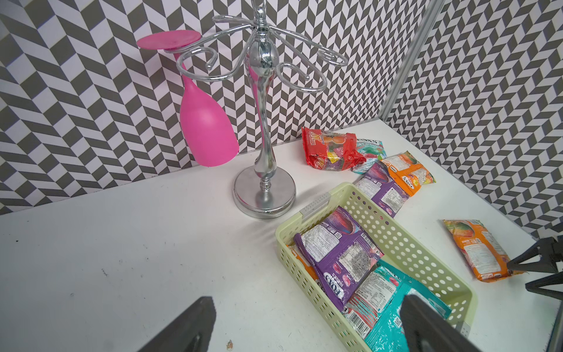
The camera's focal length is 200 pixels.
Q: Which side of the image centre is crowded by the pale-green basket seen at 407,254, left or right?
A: Right
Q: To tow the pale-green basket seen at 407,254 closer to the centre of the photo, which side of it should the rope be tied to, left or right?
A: Left
